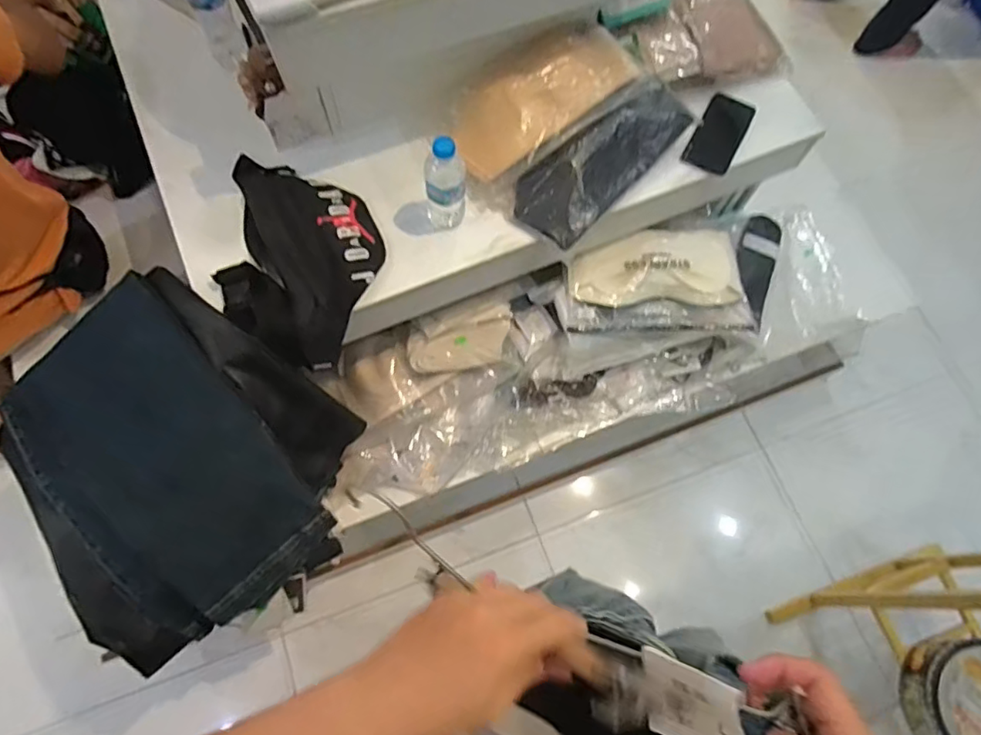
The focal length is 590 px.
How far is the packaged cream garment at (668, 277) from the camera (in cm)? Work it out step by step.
Edges: (554, 298), (743, 286)
Actual size ≈ 35.0 cm
Size in the image = √((743 - 554)² + (298 - 286)²) = 189 px
Depth = focal length · actual size / size in the image = 590 · 35.0 / 189 = 109.3 cm
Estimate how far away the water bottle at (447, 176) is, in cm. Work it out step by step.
Edges: (444, 135), (444, 229)
Actual size ≈ 14.1 cm
Size in the image = 229 - 135 = 94 px
Depth = focal length · actual size / size in the image = 590 · 14.1 / 94 = 88.5 cm
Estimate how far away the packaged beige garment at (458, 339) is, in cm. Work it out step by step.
Edges: (406, 356), (510, 326)
Actual size ≈ 20.0 cm
Size in the image = √((510 - 406)² + (356 - 326)²) = 108 px
Depth = focal length · actual size / size in the image = 590 · 20.0 / 108 = 109.3 cm
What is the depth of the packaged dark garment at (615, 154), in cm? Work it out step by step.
Edges: (527, 227), (668, 87)
Actual size ≈ 32.1 cm
Size in the image = √((668 - 527)² + (227 - 87)²) = 199 px
Depth = focal length · actual size / size in the image = 590 · 32.1 / 199 = 95.2 cm
